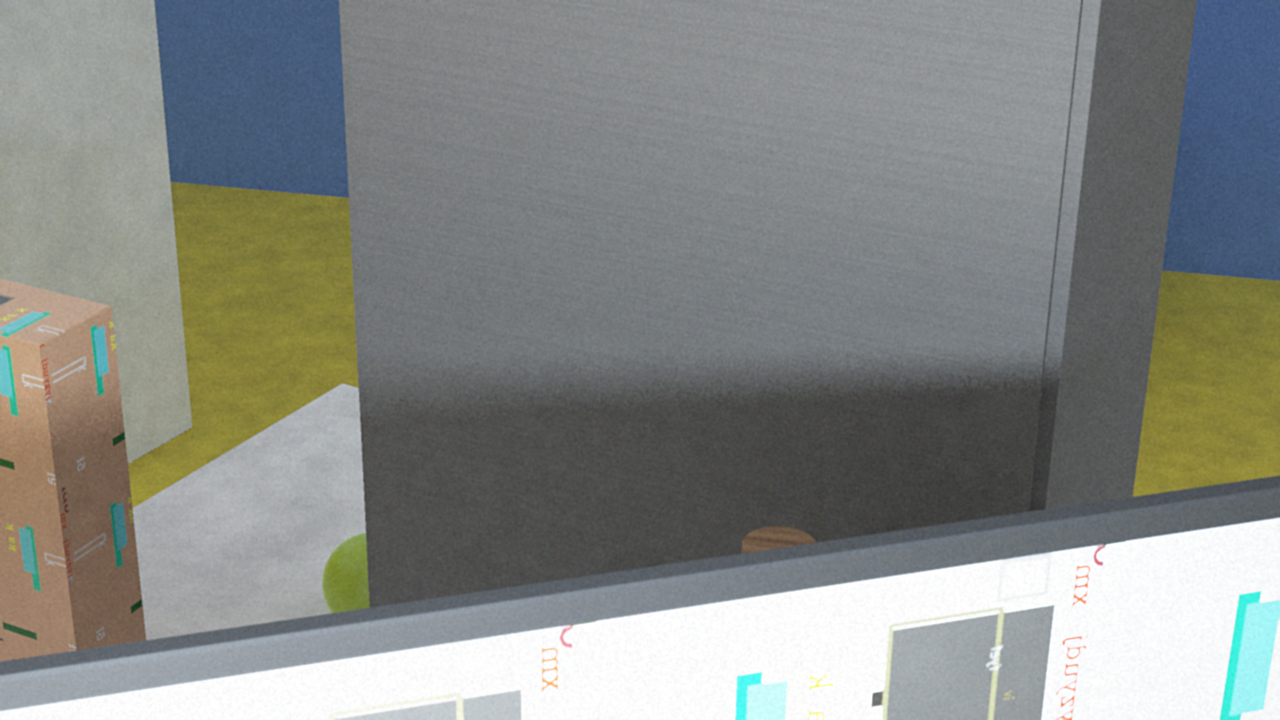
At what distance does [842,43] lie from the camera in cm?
84.0

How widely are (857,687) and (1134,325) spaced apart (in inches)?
19.37

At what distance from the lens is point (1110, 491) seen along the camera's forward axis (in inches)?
40.22

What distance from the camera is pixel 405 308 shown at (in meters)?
0.990

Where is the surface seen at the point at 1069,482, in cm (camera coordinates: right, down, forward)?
(18.9, 5.4, 92.2)

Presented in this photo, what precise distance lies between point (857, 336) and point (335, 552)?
0.534 meters

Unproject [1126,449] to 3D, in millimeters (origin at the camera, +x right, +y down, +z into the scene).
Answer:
(242, 44, 1039)

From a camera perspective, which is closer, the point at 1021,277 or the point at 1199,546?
the point at 1199,546

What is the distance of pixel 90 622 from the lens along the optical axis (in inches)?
42.26

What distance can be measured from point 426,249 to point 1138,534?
0.489m

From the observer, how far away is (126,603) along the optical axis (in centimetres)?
109.7

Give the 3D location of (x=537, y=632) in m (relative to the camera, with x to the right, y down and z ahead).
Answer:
(-0.025, 0.066, 0.508)

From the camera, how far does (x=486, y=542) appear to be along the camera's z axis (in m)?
1.024

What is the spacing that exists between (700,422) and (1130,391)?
22.5 centimetres

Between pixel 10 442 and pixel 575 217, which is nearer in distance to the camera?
pixel 575 217

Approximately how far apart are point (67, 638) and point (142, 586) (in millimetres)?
318

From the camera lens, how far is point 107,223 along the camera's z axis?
325.5cm

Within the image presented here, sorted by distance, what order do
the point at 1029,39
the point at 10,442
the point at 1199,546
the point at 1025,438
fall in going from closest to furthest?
1. the point at 1199,546
2. the point at 1029,39
3. the point at 1025,438
4. the point at 10,442

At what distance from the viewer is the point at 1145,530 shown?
1.808 ft

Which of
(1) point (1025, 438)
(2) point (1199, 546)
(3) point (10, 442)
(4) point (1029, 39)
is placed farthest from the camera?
(3) point (10, 442)

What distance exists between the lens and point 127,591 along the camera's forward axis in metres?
1.096

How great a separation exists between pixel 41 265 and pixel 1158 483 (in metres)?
1.801
